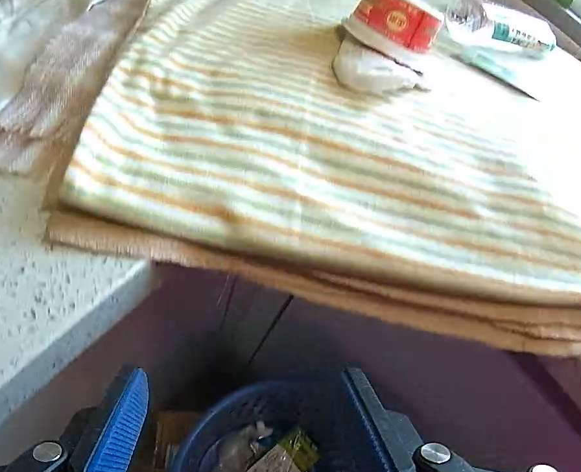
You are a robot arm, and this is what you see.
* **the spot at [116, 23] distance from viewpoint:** 23 cm.
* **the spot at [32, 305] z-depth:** 13 cm.
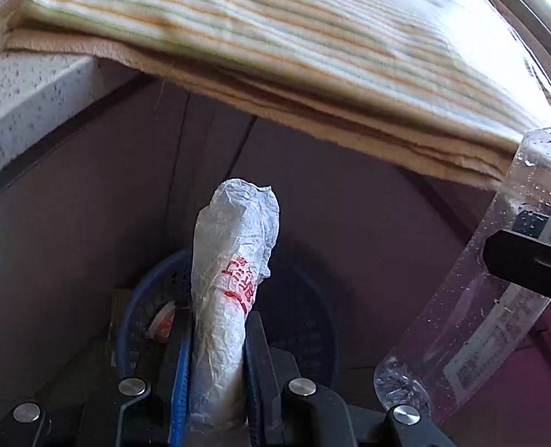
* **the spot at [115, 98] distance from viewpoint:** 19 cm.
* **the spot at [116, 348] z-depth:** 30 cm.
